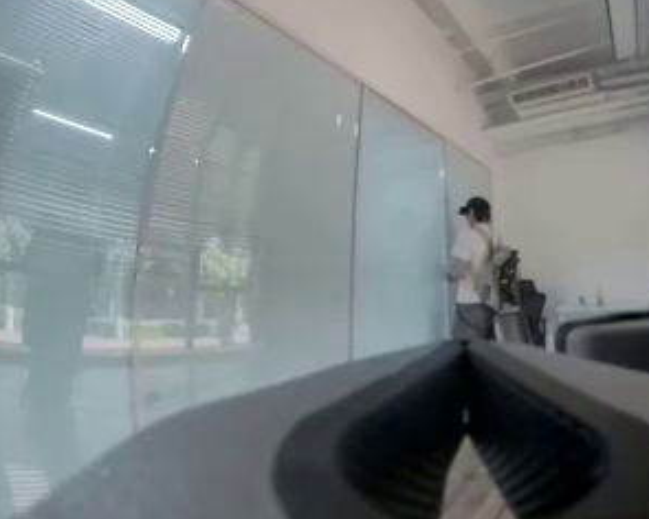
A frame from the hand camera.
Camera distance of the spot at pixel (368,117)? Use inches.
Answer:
about 73.7 inches
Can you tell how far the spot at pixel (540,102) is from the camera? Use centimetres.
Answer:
about 228.7 centimetres
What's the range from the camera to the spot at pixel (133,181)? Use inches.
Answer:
about 44.3 inches
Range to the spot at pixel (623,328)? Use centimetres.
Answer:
about 13.5 centimetres
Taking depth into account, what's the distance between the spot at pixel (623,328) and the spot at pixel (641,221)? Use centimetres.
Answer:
about 326.1 centimetres
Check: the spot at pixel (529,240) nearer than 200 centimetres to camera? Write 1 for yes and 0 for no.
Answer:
0
